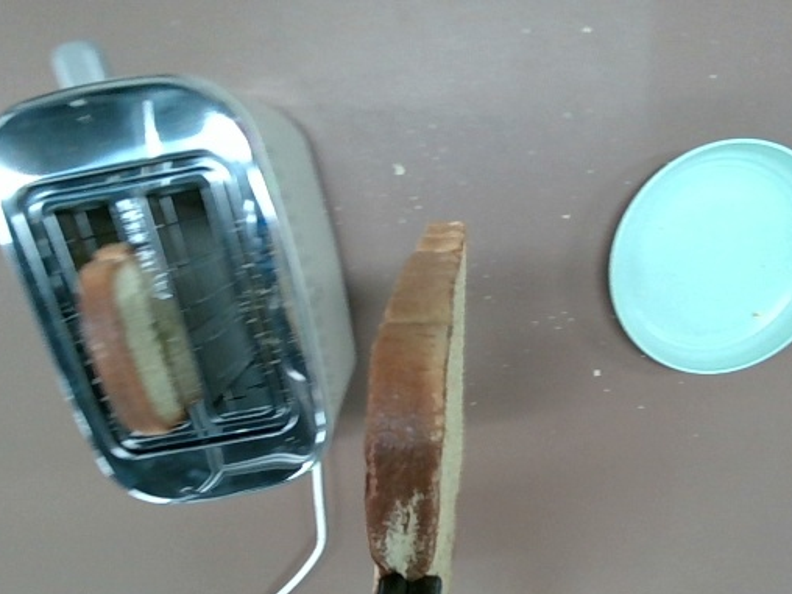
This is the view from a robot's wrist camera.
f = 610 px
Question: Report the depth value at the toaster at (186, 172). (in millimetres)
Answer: approximately 320 millimetres

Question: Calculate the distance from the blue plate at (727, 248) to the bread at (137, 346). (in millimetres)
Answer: approximately 466 millimetres

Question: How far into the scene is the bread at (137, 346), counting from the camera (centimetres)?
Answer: approximately 31.5 centimetres

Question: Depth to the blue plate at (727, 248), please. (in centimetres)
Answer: approximately 52.2 centimetres

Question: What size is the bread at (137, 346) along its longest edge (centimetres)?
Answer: approximately 10.6 centimetres

